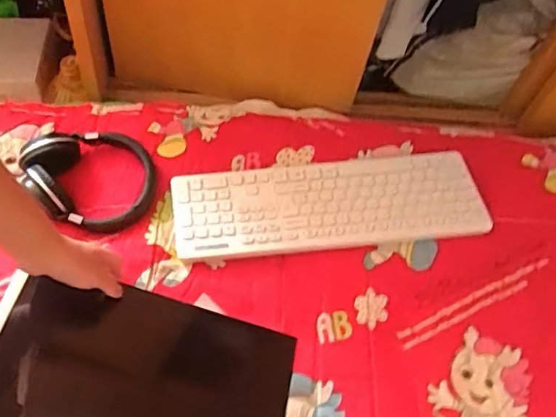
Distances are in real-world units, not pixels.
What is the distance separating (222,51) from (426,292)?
0.54 metres

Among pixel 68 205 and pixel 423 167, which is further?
pixel 423 167

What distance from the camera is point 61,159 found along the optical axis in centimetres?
79.1

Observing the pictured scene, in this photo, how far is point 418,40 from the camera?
39.40 inches

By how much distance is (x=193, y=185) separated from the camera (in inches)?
32.02

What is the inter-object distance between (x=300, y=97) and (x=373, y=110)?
13.0 centimetres

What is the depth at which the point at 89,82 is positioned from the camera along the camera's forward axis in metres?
0.92

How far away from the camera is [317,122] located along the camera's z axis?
2.965 feet

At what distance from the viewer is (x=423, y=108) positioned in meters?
1.05

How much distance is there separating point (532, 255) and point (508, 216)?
61 millimetres

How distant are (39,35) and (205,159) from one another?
0.64 metres

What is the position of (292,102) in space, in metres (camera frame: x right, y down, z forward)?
(0.025, -0.197, 1.043)

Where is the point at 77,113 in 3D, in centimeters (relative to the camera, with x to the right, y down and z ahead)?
(-32.1, -15.3, 86.0)

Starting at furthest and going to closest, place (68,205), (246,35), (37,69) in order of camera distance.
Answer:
(37,69)
(246,35)
(68,205)

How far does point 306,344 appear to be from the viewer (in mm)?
745

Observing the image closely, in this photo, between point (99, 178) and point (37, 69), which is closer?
point (99, 178)

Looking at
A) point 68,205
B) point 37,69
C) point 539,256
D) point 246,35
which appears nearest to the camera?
point 68,205

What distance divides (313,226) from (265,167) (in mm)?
117

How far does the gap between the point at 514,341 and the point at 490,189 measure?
0.22 m

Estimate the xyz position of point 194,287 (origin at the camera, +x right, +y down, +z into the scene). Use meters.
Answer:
(-0.113, 0.103, 0.764)

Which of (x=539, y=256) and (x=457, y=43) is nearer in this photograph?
(x=539, y=256)

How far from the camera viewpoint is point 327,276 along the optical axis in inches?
30.93

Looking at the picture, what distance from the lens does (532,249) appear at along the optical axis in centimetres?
84.4
